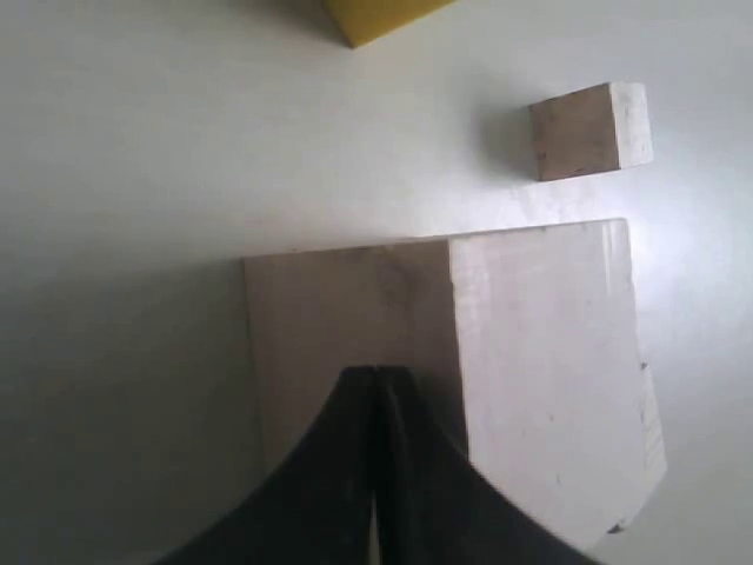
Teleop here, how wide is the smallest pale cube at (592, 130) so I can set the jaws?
Width-wise, the smallest pale cube at (592, 130) comes in at 37 mm.

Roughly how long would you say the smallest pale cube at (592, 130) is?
Lengthwise, the smallest pale cube at (592, 130) comes in at around 53 mm.

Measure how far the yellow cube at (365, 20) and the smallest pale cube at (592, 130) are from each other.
Straight-line distance, the yellow cube at (365, 20) to the smallest pale cube at (592, 130): 126 mm.

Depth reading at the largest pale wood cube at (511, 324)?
Looking through the camera, the largest pale wood cube at (511, 324) is about 123 mm away.

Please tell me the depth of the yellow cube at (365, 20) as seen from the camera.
The distance from the camera to the yellow cube at (365, 20) is 190 mm.

